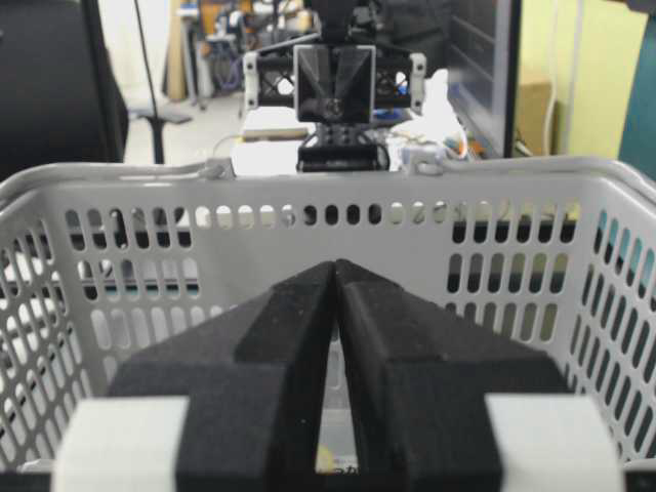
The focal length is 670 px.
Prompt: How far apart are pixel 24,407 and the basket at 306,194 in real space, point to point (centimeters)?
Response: Estimated: 19 cm.

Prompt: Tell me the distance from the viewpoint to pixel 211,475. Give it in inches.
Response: It's about 3 in away.

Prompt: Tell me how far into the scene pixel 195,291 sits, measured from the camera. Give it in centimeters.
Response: Around 41 cm.

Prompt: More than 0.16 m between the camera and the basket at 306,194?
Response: yes

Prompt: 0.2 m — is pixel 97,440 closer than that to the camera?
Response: yes

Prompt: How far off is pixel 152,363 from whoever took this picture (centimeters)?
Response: About 9 cm.

